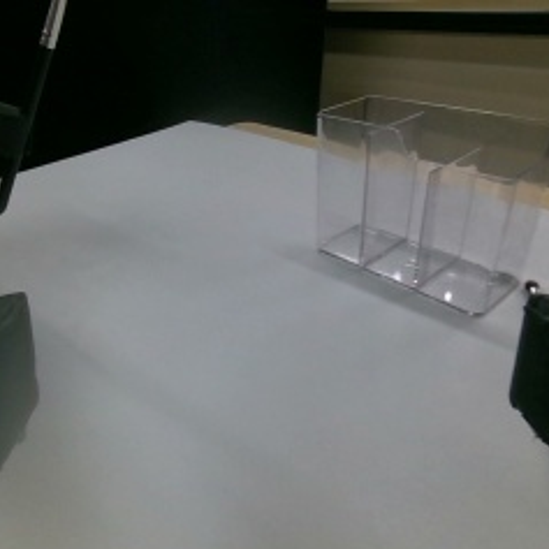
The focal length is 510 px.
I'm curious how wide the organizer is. Around 0.130 m.
